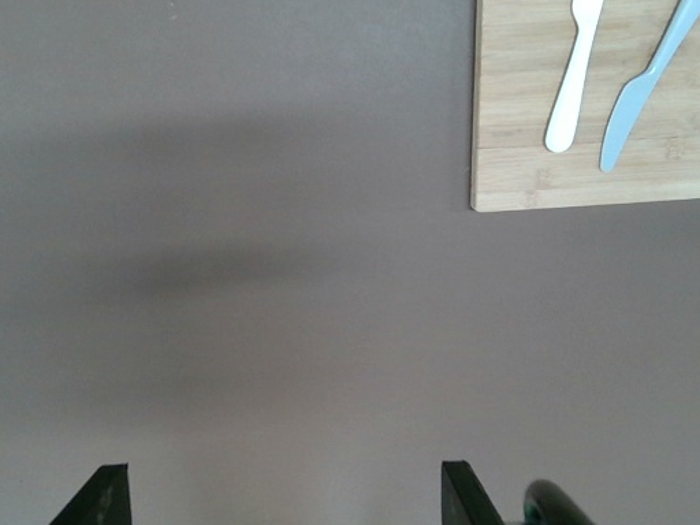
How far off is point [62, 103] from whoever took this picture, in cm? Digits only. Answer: 42.3
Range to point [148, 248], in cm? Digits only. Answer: 46.8
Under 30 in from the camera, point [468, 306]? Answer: yep
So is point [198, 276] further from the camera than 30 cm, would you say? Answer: yep
